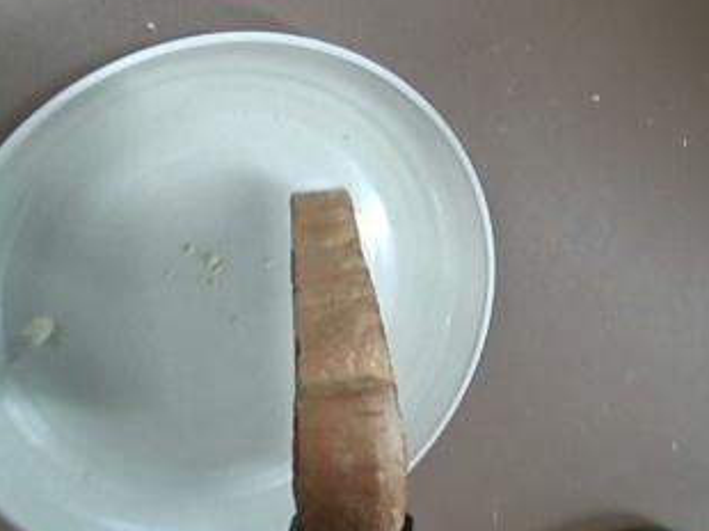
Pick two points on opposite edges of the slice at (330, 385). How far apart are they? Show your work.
Actual span: about 1.7 cm
Endpoints: (295, 386), (395, 385)
Span in pixels = sqrt((395 - 295)^2 + (386 - 385)^2) = 100 px
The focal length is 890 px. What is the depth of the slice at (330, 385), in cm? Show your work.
Distance from the camera = focal length * actual span / span in pixels = 890 * 1.7 / 100 = 15.1 cm
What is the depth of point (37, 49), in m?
0.275
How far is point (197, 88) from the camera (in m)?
0.287
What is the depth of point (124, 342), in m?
0.308
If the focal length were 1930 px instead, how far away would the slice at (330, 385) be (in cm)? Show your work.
Distance from the camera = focal length * actual span / span in pixels = 1930 * 1.7 / 100 = 32.8 cm
